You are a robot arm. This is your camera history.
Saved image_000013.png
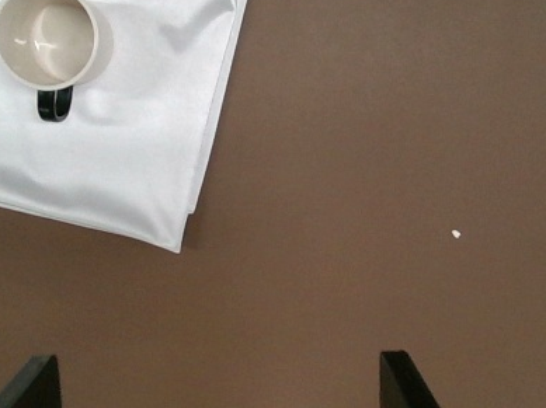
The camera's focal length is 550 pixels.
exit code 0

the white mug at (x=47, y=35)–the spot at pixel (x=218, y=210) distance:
25.5 cm.
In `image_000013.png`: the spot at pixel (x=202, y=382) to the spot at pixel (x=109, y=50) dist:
38.1 cm.
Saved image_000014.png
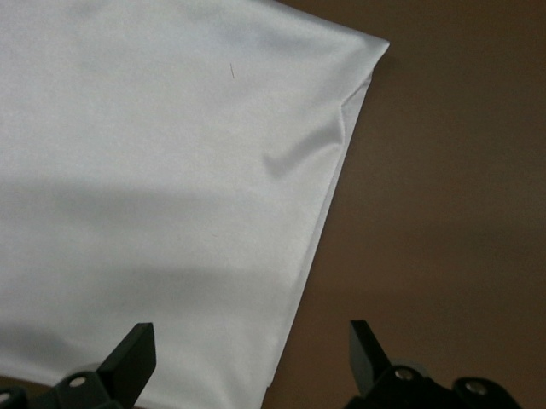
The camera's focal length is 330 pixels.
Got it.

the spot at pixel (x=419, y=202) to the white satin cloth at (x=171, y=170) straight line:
21.2 cm.
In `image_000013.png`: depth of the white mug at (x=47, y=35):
54.0 cm.
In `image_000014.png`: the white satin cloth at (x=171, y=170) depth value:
26.0 cm.
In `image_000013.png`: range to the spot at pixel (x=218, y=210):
59.1 cm.
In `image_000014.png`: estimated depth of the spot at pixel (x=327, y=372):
28.8 cm.
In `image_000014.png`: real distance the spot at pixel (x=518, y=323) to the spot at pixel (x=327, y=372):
18.5 cm.
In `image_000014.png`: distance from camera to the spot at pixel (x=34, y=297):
25.2 cm.
